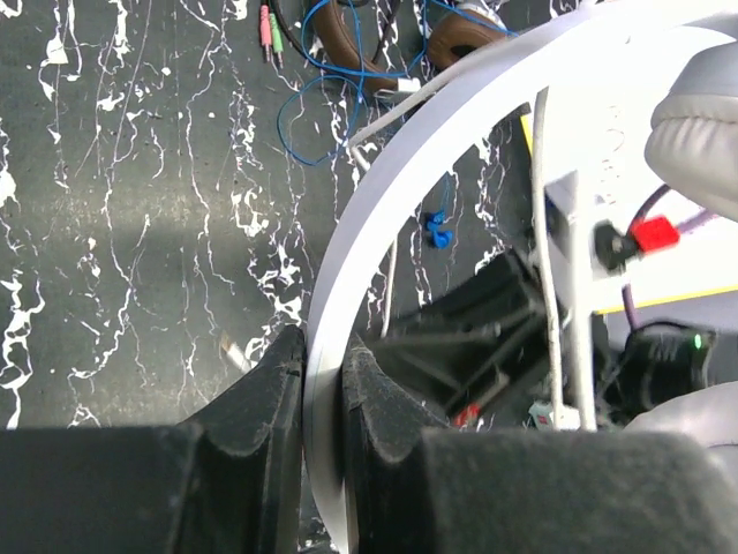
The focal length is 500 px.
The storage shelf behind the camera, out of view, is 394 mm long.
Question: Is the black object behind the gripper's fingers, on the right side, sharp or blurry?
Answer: Blurry

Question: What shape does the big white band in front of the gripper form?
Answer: A curved arc

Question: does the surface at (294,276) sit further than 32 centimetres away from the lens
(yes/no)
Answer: yes

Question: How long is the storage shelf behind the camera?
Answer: The storage shelf is 394 mm long.

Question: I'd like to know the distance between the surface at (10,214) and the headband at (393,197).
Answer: about 35.9 centimetres

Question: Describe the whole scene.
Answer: A gripper with dark fingers is at a large curved white band, with pale padded cushions at the right. Below is a dark surface with white marbled veins, where blue cords, brown rounded pads and a pink and a green audio plug lie near the top. A blurry black object and a white area with a yellow edge are on the right.

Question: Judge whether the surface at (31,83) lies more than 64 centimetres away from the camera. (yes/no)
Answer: no

